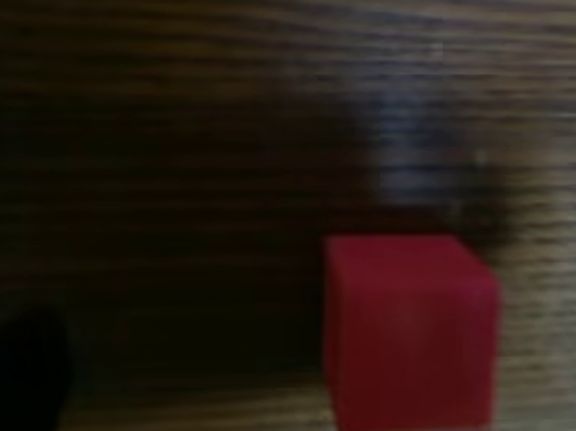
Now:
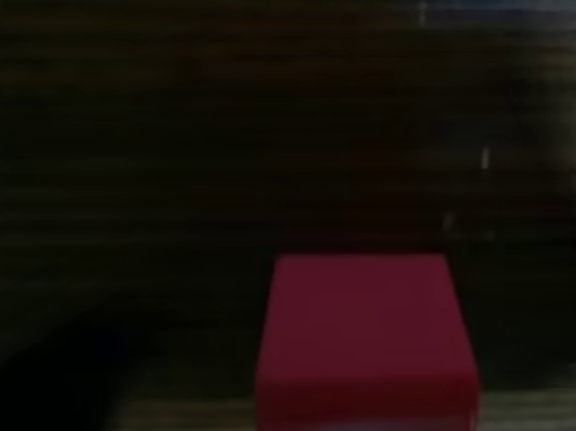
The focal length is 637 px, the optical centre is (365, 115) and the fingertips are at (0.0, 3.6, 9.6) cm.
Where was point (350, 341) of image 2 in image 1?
[402, 269]
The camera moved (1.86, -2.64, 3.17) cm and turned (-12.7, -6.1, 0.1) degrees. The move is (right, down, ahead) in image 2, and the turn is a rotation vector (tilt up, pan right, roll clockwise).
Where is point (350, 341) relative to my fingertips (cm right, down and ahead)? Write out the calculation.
In image 1: (402, 269)
Lens distortion: small
Without the rotation = (402, 269) rotated by (12.7, 6.1, -0.1) degrees = (469, 126)
Shift in y = 126 - 341 = -215 px
Pixels from centre = 126 - 115 = 11 px
Depth = (focal length * move down - pixels from centre * move ahead) / shift = (637 * (-2.64) - 11 * 3.17) / (-215) = (-1681.68 - 34.87) / (-215) = -1716.55 / (-215) = 8.0 cm
Right of the camera = (x - centre x) * depth / focal length = (350 - 365) * 8.0 / 637 = -0.2 cm
Down from the camera = (y - centre y) * depth / focal length = (341 - 115) * 8.0 / 637 = 2.8 cm
Offset = (right, down, depth) - fingertips = (-0.2, 2.8, 8.0) - (0.0, 3.6, 9.6) = (-0.2, -0.8, -1.6) cm
Would closing now pinch that exact spot? maybe
